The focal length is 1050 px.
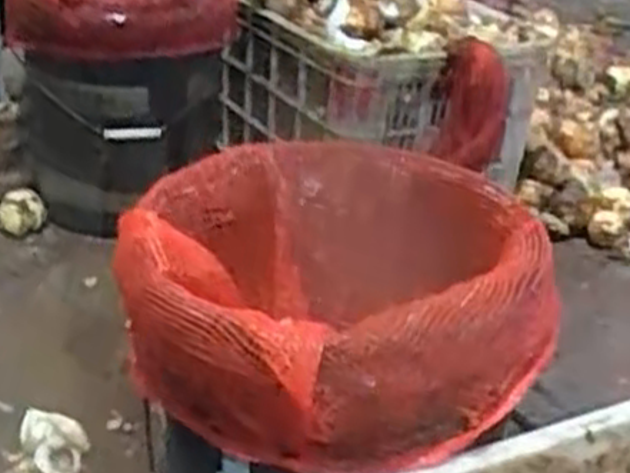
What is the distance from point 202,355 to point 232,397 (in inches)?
1.36

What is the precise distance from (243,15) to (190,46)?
232 mm

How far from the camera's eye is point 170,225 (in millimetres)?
772

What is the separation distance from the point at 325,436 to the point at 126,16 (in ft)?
2.745

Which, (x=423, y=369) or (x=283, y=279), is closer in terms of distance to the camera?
(x=423, y=369)

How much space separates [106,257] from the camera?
4.750ft

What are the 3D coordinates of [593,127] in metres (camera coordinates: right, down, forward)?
(0.459, -0.179, 1.757)

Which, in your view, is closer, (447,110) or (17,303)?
(17,303)

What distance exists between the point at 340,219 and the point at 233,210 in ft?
0.300

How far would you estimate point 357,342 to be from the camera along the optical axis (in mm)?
660

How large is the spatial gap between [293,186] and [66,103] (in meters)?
0.685

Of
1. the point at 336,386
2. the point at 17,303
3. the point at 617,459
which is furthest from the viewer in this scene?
the point at 17,303

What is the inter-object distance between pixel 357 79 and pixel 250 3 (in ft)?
0.797

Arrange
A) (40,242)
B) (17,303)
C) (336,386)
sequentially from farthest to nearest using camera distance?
1. (40,242)
2. (17,303)
3. (336,386)

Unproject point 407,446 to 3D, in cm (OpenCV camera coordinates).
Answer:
(6.1, 13.8, 69.4)

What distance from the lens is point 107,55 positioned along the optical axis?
138.1 cm

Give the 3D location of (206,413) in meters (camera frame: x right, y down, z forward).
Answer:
(-0.074, 0.121, 0.712)

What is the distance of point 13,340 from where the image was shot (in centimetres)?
125.1

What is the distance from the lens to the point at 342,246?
85.5cm

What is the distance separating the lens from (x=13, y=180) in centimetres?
149.8

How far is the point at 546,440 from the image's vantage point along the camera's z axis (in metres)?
0.715

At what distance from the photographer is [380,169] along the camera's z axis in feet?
2.968
